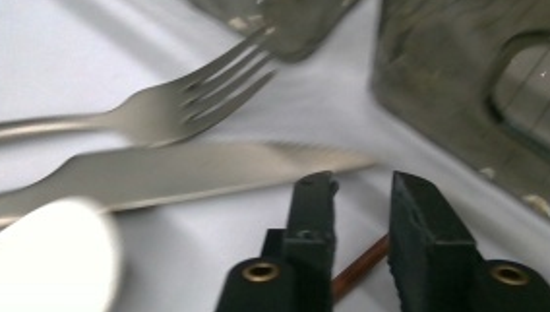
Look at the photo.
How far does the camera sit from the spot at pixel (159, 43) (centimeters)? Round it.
16 centimeters
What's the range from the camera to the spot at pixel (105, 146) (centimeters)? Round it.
14 centimeters
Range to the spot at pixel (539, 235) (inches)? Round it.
5 inches
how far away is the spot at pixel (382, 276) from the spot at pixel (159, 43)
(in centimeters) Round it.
11 centimeters
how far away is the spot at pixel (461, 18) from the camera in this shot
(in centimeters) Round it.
8 centimeters
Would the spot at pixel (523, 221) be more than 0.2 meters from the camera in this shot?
No
